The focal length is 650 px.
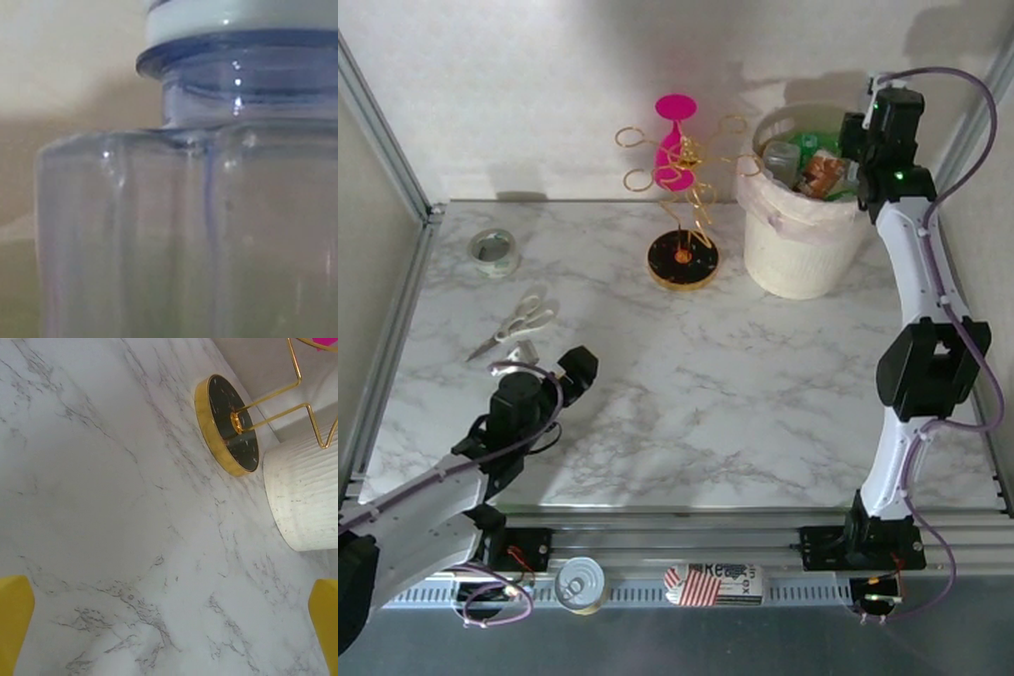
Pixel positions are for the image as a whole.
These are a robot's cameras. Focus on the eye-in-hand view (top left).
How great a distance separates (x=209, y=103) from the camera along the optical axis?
0.223ft

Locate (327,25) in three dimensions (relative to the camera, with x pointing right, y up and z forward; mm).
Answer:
(15, 13, 61)

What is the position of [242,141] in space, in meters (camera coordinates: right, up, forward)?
(0.006, 0.002, 0.055)

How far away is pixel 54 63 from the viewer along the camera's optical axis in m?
0.244

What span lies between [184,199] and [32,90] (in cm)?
20.2

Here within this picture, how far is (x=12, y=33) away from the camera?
9.30 inches

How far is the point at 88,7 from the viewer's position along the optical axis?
9.10 inches

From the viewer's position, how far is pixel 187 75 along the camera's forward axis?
68 millimetres

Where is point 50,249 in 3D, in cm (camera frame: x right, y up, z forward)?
(-1.1, -0.8, 6.3)

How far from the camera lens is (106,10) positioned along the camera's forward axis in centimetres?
23.2

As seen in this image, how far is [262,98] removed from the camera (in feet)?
0.215

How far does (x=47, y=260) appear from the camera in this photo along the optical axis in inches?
2.50

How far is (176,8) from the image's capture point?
0.216ft
